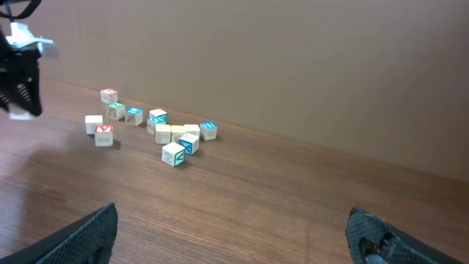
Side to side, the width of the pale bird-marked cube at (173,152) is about 0.04 metres.
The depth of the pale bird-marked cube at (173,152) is 0.42 metres.
